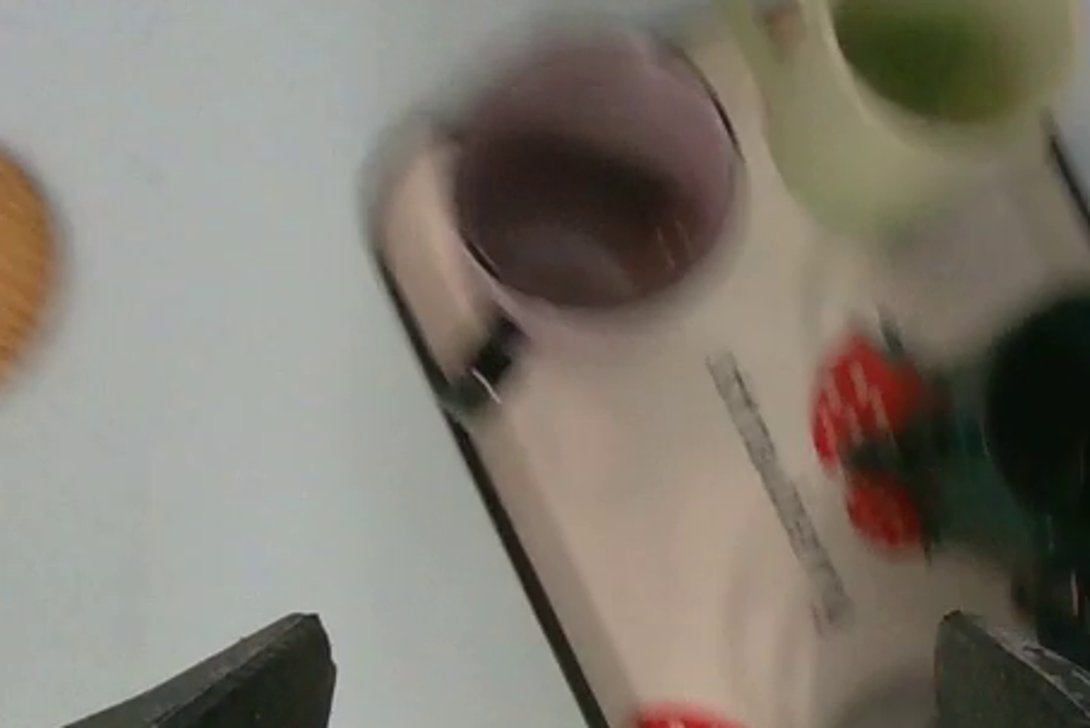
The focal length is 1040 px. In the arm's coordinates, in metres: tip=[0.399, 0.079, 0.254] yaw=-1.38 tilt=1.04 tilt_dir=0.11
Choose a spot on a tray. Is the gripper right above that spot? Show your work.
Tray: at (690, 450)
Where the gripper would land: (543, 652)
Error right in the picture ≈ 0.054 m
Error up in the picture ≈ 0.076 m
Picture right, in the arm's axes = (cos(yaw), sin(yaw)) = (cos(-1.38), sin(-1.38)) = (0.190, -0.982)
Picture up, in the arm's axes = (-sin(yaw), cos(yaw)) = (0.982, 0.190)
Move = error right × picture right + error up × picture up = 0.054 × (0.190, -0.982) + 0.076 × (0.982, 0.190) = (0.085, -0.039) m
New position = tip + move = (0.399, 0.079) + (0.085, -0.039) = (0.484, 0.040) m
Length of the move = √(0.085² + (-0.039)²) = 0.094 m
Lined up (within 0.02 m)? 0.094 ≥ 0.02, so no
